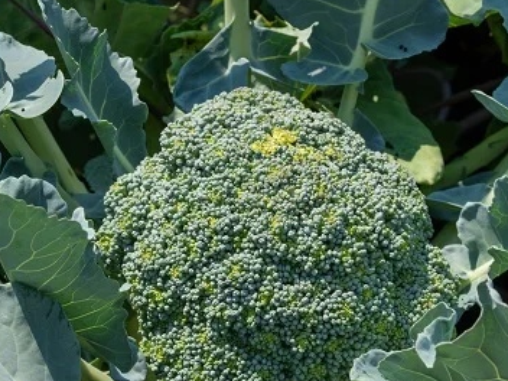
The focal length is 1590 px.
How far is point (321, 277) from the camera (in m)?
0.78
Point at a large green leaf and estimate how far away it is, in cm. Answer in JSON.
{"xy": [495, 358], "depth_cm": 69.9}
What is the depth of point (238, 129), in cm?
80.4
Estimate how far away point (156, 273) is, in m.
0.78
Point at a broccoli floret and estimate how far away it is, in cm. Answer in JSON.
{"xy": [266, 256], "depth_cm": 77.4}
